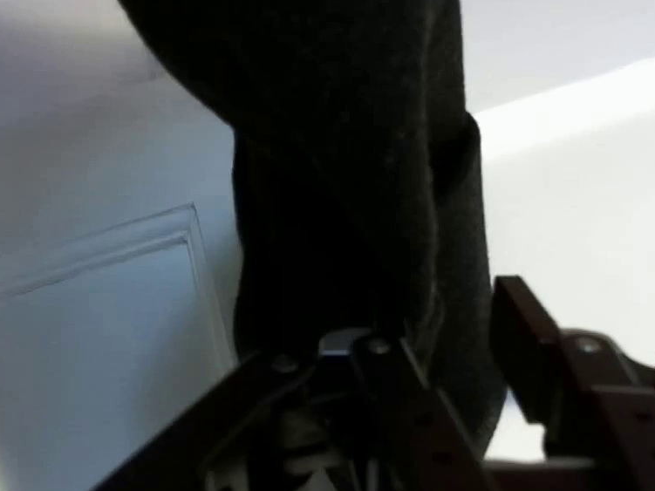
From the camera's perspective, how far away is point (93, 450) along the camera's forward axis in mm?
259

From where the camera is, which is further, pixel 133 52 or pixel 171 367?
pixel 133 52

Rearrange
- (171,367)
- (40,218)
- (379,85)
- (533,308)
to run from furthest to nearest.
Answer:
(40,218), (171,367), (533,308), (379,85)

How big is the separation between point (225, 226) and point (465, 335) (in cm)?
17.6

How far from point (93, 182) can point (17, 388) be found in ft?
0.449

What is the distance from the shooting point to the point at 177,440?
99mm

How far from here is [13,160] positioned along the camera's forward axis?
41.7 centimetres

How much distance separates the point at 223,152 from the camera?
0.384m

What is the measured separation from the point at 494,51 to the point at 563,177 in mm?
124

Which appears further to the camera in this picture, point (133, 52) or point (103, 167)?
point (133, 52)

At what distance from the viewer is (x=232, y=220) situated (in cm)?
33.6

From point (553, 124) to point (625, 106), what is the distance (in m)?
0.047

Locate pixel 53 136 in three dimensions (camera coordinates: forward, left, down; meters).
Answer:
(0.433, 0.185, -0.074)

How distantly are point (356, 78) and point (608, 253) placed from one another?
218 millimetres

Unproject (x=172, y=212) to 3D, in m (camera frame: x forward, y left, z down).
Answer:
(0.349, 0.084, -0.018)

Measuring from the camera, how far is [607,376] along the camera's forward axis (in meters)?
0.115

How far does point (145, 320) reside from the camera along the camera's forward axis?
31.0cm

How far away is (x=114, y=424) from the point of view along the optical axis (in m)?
0.267

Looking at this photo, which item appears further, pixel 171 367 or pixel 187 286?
pixel 187 286

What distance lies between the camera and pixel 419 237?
146mm

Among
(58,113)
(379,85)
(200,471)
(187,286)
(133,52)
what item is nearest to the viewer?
(200,471)

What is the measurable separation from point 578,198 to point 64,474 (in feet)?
0.890

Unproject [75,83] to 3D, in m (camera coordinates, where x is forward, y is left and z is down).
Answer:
(0.496, 0.195, -0.125)
